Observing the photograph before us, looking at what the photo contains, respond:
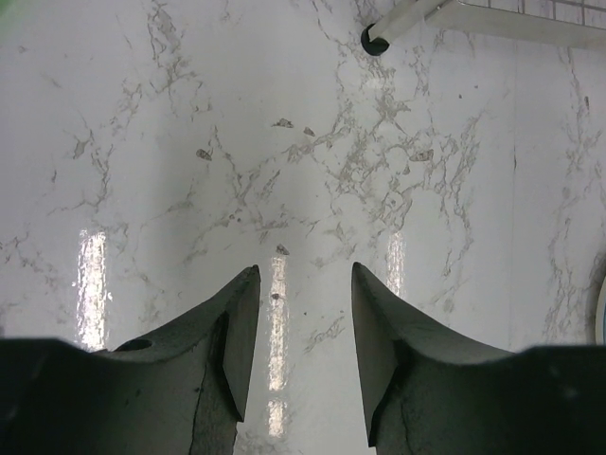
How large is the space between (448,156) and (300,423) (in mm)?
252

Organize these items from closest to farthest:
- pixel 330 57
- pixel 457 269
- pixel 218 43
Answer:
pixel 218 43, pixel 330 57, pixel 457 269

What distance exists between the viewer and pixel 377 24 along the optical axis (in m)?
0.27

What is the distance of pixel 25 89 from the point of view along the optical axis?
0.21m

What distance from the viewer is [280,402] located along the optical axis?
271mm

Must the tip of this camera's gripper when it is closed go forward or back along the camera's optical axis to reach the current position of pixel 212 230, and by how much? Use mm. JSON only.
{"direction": "forward", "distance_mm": 101}

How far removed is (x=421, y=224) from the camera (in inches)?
12.53

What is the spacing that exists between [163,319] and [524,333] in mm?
339

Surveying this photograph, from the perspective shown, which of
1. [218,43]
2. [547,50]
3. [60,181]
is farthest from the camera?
[547,50]

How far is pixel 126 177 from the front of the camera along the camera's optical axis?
9.04 inches

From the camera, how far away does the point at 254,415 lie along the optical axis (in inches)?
10.36

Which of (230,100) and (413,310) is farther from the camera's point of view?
(230,100)

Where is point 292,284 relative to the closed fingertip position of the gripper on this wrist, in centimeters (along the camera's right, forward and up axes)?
(-1.0, 12.4, -2.2)

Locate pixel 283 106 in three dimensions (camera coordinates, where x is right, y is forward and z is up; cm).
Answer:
(-1.8, 26.9, 8.9)

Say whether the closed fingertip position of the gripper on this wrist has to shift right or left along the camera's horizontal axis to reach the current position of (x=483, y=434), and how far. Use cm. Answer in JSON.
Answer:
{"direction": "right", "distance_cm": 2.3}

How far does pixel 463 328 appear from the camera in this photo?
1.109 feet

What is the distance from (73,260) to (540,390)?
246 mm

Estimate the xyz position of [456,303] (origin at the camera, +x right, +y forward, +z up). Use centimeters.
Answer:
(13.4, 33.5, -6.8)

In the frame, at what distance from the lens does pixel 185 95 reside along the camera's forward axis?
0.24m

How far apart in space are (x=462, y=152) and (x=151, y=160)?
0.26 meters

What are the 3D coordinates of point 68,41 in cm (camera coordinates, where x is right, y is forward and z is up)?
(-14.2, 21.7, 11.1)

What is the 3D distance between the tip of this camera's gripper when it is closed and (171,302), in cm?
13.0

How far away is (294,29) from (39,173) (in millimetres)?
195

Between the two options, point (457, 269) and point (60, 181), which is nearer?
point (60, 181)

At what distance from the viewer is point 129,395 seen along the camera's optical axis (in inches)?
1.93

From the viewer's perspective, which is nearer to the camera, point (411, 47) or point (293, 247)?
point (293, 247)

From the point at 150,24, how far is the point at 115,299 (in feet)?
0.57
